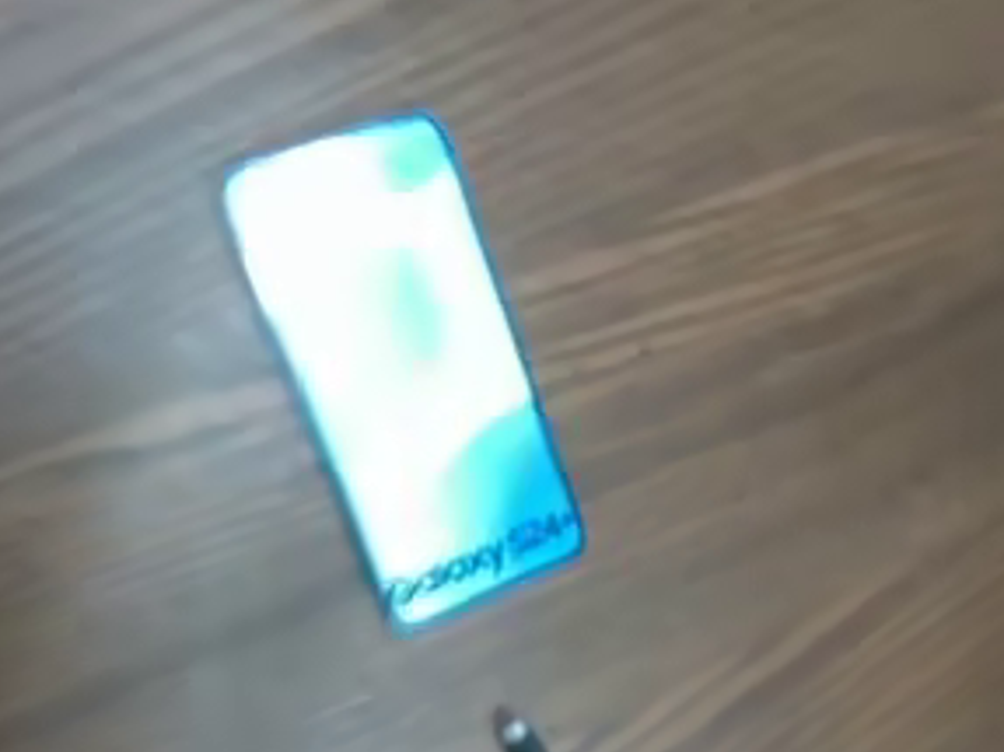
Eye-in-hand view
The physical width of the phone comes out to 2.8 inches.
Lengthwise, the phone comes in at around 6.1 inches.
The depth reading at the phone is 14.0 inches.
